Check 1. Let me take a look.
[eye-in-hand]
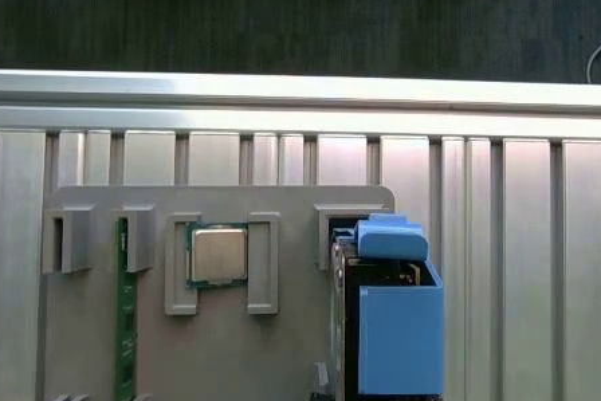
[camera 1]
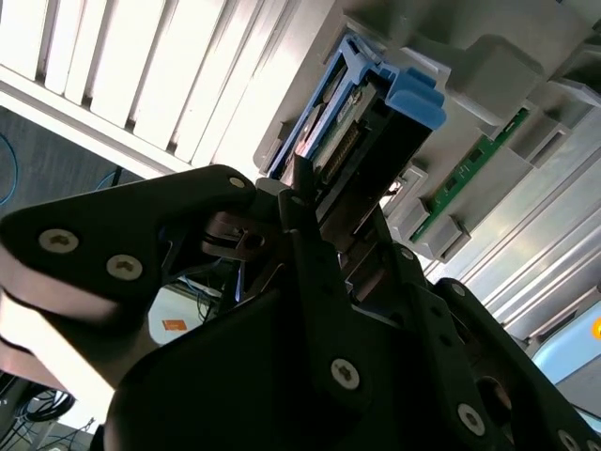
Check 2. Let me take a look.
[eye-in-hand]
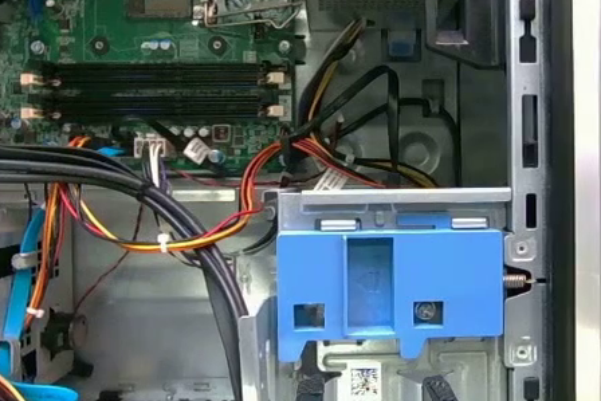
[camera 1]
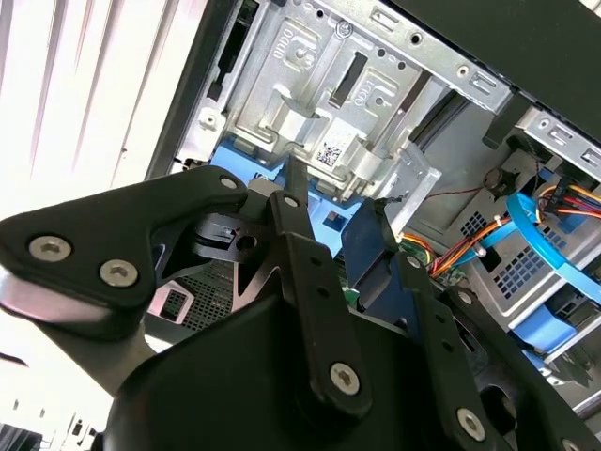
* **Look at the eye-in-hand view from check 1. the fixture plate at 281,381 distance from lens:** 0.315 m
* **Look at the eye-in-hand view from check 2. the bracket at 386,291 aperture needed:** 0.053 m
